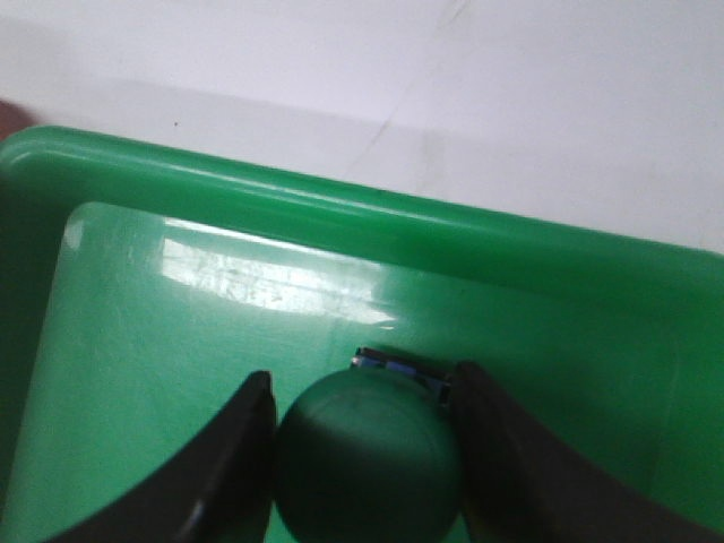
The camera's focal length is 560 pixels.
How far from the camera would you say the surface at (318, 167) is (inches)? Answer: 7.7 in
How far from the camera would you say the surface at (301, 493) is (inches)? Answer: 4.3 in
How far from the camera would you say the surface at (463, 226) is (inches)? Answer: 6.4 in
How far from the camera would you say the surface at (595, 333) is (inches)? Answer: 7.1 in
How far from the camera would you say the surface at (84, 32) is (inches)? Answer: 8.3 in
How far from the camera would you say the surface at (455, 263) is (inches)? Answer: 7.0 in
